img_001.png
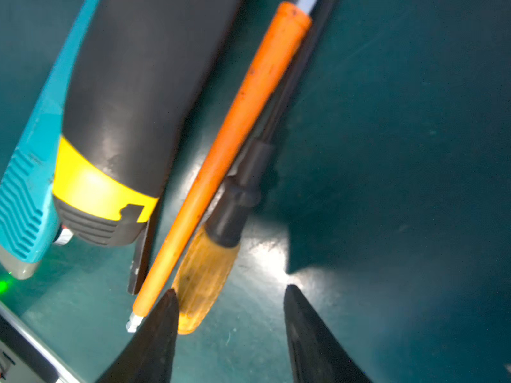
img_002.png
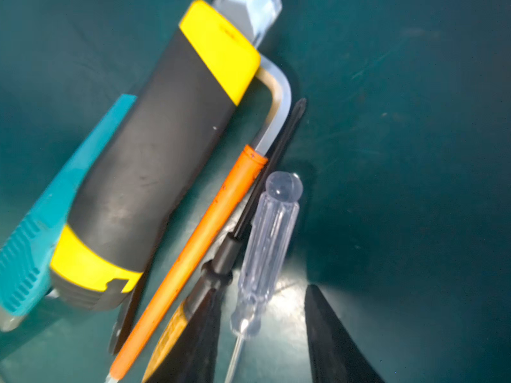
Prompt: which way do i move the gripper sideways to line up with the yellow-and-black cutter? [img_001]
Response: left

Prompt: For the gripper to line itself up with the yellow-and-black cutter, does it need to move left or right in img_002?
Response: left

